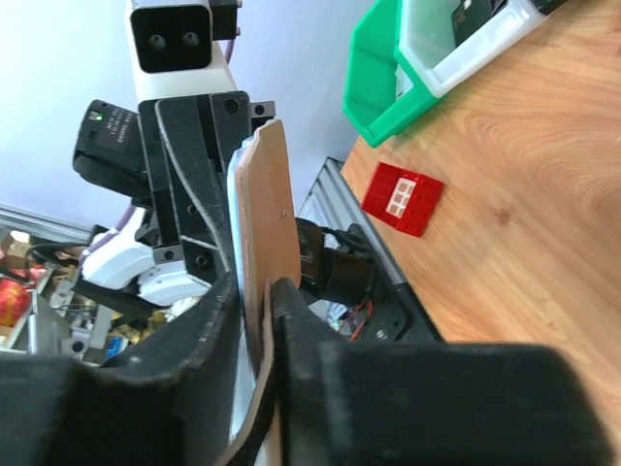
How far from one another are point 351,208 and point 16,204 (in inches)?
23.10

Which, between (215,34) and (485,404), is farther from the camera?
(215,34)

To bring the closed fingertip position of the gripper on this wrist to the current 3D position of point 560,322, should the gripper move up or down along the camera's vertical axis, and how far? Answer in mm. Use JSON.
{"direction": "down", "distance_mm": 44}

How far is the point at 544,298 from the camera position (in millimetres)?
314

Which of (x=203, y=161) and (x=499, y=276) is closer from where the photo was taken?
(x=203, y=161)

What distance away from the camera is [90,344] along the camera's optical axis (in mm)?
815

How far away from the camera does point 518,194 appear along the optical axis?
0.36 m

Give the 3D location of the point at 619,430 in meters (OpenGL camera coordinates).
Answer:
(0.175, -0.112, -0.252)

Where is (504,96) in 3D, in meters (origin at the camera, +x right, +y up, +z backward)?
(0.182, 0.129, -0.409)

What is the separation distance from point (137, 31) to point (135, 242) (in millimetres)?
254

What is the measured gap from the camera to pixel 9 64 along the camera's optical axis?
0.57 meters

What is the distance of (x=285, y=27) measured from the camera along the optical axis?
623 mm

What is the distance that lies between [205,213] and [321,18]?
534 millimetres

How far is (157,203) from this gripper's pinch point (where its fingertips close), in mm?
118

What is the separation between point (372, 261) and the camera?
512mm

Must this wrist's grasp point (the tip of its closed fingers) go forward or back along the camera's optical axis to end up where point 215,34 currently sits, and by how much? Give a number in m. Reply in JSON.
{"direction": "forward", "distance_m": 0.079}

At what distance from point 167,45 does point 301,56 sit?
0.47 m

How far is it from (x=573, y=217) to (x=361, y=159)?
1.195ft

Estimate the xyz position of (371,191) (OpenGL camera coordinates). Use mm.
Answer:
(73, 51, -520)

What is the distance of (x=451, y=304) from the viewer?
39.4cm

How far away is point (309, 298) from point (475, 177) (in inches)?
8.39

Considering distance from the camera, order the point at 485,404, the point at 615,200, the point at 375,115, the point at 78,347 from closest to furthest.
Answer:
the point at 485,404
the point at 615,200
the point at 375,115
the point at 78,347

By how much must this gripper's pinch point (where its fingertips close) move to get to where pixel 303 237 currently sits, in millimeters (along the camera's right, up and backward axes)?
(11, 13, -300)

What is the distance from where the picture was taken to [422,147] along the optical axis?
0.51 m

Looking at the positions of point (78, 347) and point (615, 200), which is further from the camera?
point (78, 347)

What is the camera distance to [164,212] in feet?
0.79

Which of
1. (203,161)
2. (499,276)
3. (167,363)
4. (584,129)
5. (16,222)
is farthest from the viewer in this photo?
(16,222)
